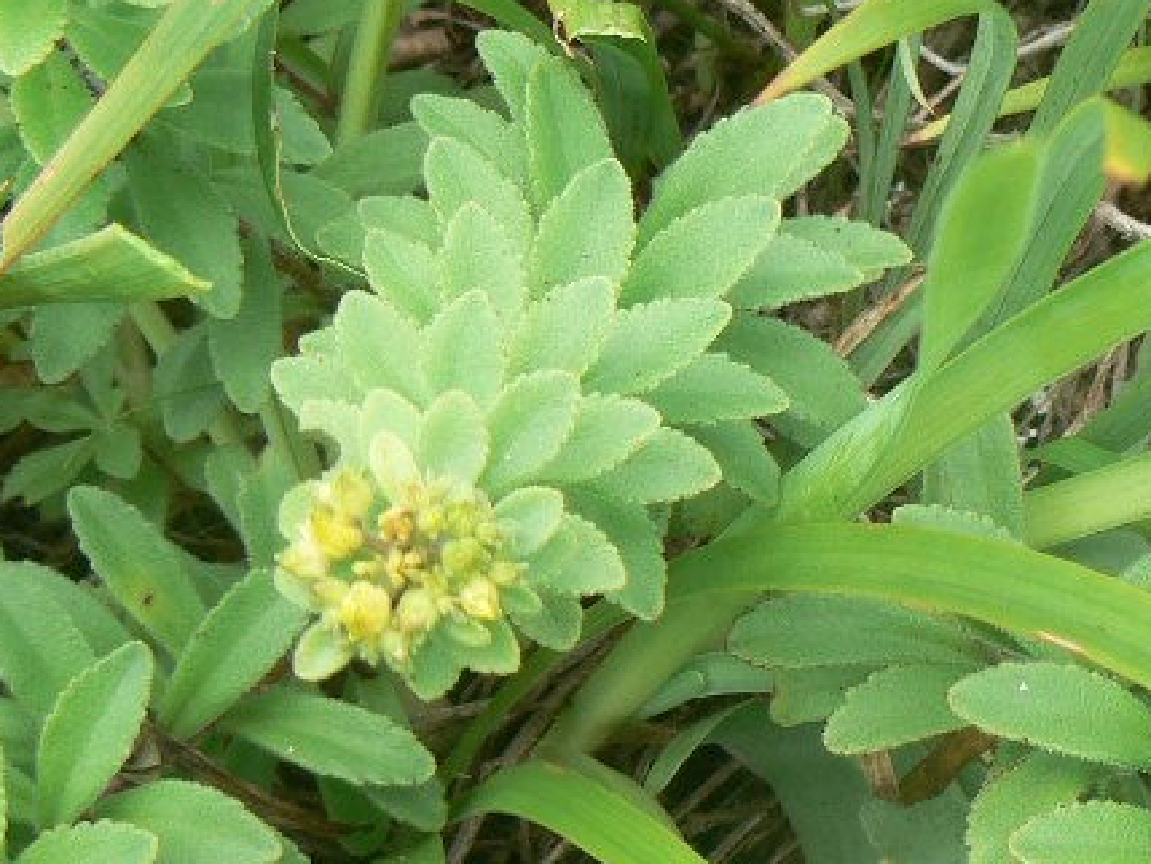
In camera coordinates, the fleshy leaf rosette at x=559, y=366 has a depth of 28.3 centimetres.
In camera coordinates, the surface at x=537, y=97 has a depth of 31.3 centimetres.
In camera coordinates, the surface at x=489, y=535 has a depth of 26.7 centimetres.
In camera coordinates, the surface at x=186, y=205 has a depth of 31.8 centimetres.
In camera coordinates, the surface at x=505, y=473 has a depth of 27.5 centimetres.
